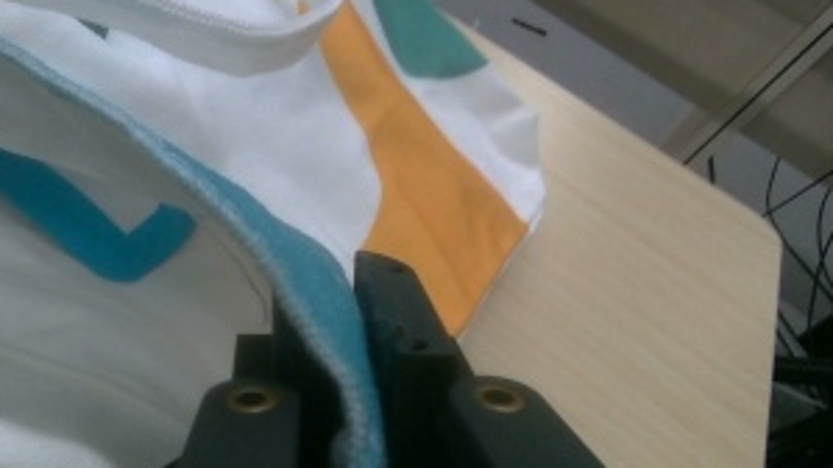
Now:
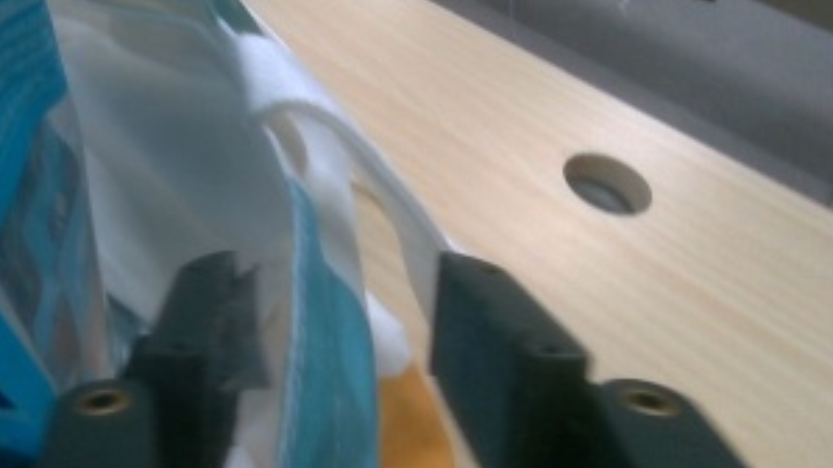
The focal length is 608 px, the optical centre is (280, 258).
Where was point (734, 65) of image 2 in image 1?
hidden
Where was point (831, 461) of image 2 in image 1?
[590, 243]
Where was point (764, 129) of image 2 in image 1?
hidden
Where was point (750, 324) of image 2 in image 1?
[547, 164]
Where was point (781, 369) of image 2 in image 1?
[564, 191]
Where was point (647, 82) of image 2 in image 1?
hidden
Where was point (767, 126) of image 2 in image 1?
hidden
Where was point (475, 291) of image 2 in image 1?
on the gripper
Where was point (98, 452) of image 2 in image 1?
on the gripper
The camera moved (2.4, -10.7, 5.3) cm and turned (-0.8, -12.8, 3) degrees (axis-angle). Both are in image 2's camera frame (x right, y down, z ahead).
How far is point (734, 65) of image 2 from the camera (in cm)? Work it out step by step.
Same point in image 1: hidden, so can't triangulate
Depth by eye ~ 174.5 cm
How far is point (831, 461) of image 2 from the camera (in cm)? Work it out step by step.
Same point in image 1: (590, 243)
Lens distortion: small
Without the rotation = (590, 243) rotated by (0.8, 12.8, -3) degrees = (785, 209)
Parallax in y = 209 - 461 = -252 px
Pixels from centre = 209 - 258 = -49 px
Depth = (focal length * move down - pixels from centre * move ahead) / parallax = (608 * (-10.7) - (-49) * 5.3) / (-252) = (-6505.6 - (-259.7)) / (-252) = -6245.9 / (-252) = 24.8 cm
